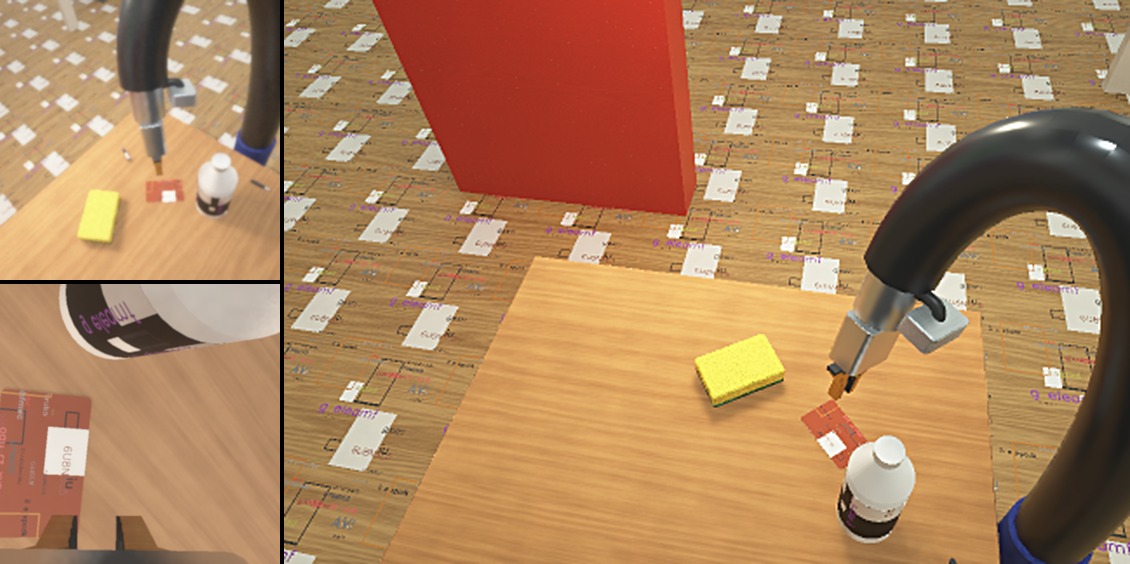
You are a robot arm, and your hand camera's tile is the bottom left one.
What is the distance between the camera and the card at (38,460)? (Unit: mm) 235 millimetres
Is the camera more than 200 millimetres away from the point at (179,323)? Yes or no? no
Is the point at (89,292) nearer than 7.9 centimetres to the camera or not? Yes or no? no
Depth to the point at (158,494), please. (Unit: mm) 271 millimetres
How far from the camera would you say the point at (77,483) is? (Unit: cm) 24.6 centimetres
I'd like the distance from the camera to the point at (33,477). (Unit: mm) 234 millimetres
